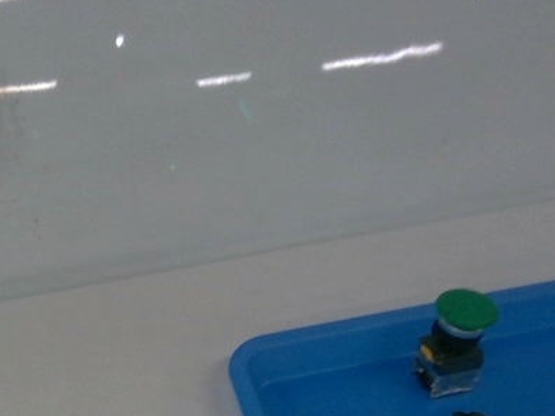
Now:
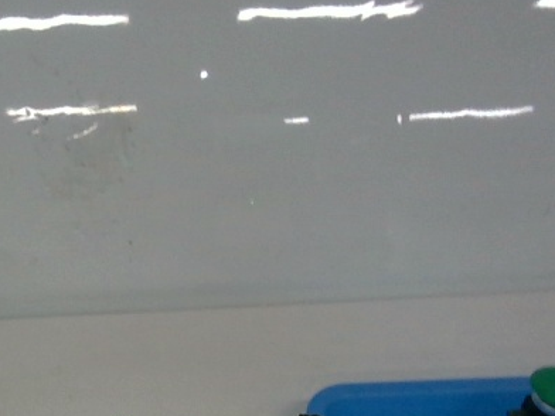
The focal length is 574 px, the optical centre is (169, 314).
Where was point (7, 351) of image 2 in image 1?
out of view
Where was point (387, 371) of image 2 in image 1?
[307, 317]
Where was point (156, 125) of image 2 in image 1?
[45, 96]
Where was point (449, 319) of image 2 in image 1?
[363, 259]
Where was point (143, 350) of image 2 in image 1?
[64, 330]
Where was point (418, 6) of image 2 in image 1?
out of view
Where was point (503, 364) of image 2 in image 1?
[416, 295]
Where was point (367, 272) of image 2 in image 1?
[280, 223]
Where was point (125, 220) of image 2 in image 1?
[28, 199]
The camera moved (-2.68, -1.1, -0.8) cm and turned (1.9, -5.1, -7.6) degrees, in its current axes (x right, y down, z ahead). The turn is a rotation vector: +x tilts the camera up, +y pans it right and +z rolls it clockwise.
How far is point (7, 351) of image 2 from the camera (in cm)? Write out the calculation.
Same point in image 1: out of view, so can't triangulate
Depth by eye ≈ 53.3 cm
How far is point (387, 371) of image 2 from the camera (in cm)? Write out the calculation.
Same point in image 1: (307, 317)
Lens distortion: small
Without the rotation = (307, 317) rotated by (-1.9, 5.1, 7.6) degrees = (359, 359)
Disparity in x = 359 − 387 = -28 px
Pixels from centre = 359 − 169 = 190 px
Depth = (focal length × move right − pixels from centre × move ahead) ÷ disparity = (574 × (-2.68) − 190 × (-0.8)) ÷ (-28) = (-1538.32 − (-152)) ÷ (-28) = -1386.32 ÷ (-28) = 49.5 cm
